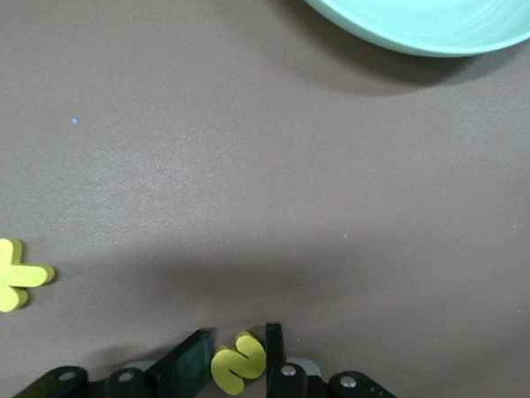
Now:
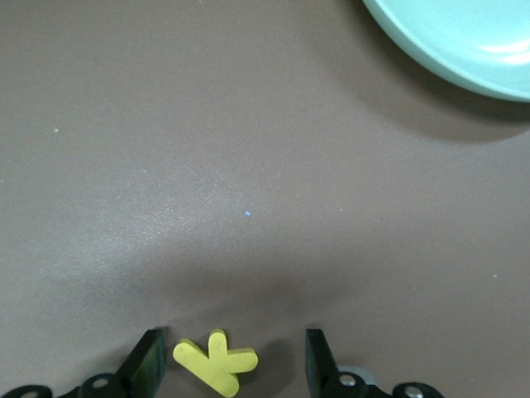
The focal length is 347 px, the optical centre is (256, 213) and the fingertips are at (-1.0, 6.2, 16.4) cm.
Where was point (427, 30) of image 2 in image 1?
out of view
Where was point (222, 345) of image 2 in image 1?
[6, 252]
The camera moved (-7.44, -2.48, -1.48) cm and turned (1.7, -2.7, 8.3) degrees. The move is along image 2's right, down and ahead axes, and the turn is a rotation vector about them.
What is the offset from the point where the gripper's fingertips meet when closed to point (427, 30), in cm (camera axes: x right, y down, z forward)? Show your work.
Same point in image 1: out of view, so can't triangulate
Depth ≈ 18.3 cm
Right of the camera ≈ 9.2 cm
Down from the camera ≈ -9.8 cm
From the fingertips = (right, down, depth) - fingertips = (9.2, -9.8, 18.3) - (-1.0, 6.2, 16.4) = (10.2, -16.0, 1.9) cm
Between the fingers? no
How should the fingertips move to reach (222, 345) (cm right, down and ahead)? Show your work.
Same point in image 1: (6, 252)
Lens distortion: small
Without the rotation = (6, 252) rotated by (-1.7, 2.7, -8.3) degrees = (37, 295)
Shift in x = 37 - 222 = -185 px
Pixels from centre = 37 - 256 = -219 px
Depth = (focal length * move right - pixels from centre * move ahead) / shift = (347 * (-7.44) - (-219) * (-1.48)) / (-185) = (-2581.68 - 324.12) / (-185) = -2905.8 / (-185) = 15.7 cm
Right of the camera = (x - centre x) * depth / focal length = (222 - 256) * 15.7 / 347 = -1.5 cm
Down from the camera = (y - centre y) * depth / focal length = (345 - 213) * 15.7 / 347 = 6.0 cm
From the fingertips = (right, down, depth) - fingertips = (-1.5, 6.0, 15.7) - (-1.0, 6.2, 16.4) = (-0.5, -0.2, -0.7) cm
Between the fingers? yes
